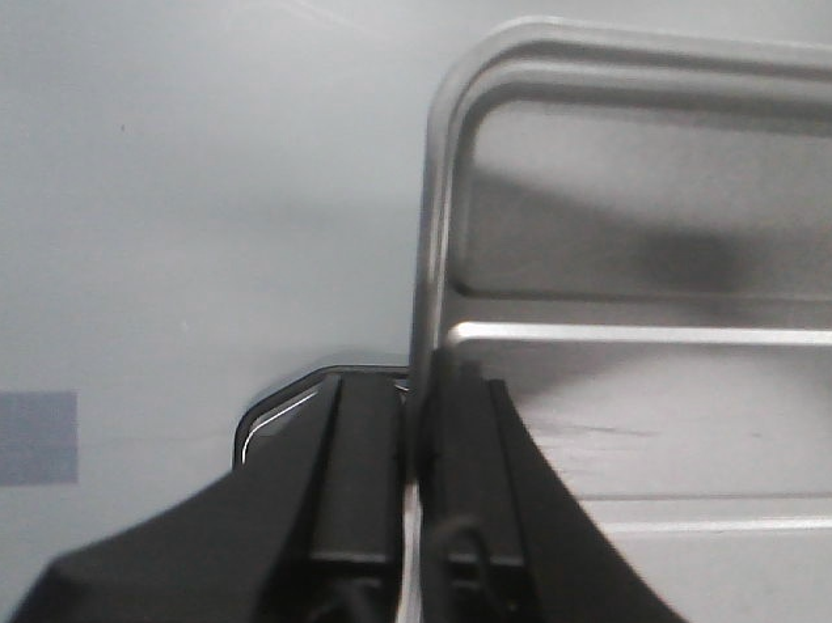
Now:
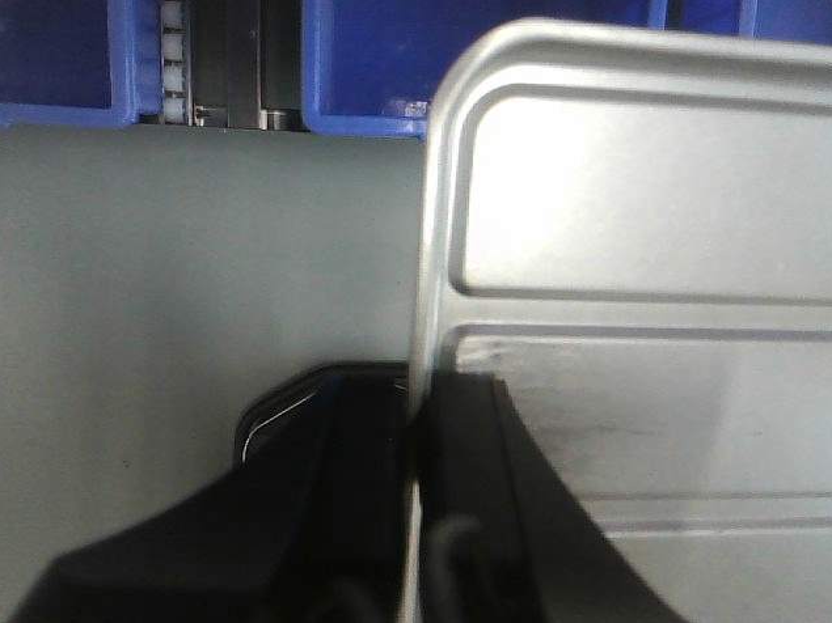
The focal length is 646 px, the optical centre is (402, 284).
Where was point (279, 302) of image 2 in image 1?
[280, 305]
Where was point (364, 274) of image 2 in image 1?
[366, 276]
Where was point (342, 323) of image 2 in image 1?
[343, 326]
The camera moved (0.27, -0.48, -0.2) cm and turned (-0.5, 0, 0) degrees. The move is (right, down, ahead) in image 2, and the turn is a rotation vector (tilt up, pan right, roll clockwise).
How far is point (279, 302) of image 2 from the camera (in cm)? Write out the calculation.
Same point in image 1: (280, 305)
Lens distortion: small
Without the rotation = (280, 305) rotated by (0.5, 0, 0) degrees = (280, 299)
Shift in y = 299 - 302 = -3 px, too small to triangulate
Estimated depth ~ 93.7 cm
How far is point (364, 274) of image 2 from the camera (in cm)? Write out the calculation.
Same point in image 1: (366, 276)
Lens distortion: small
Without the rotation = (366, 276) rotated by (0.5, 0, 0) degrees = (366, 270)
Shift in y = 270 - 274 = -4 px, too small to triangulate
Estimated depth ~ 100.0 cm
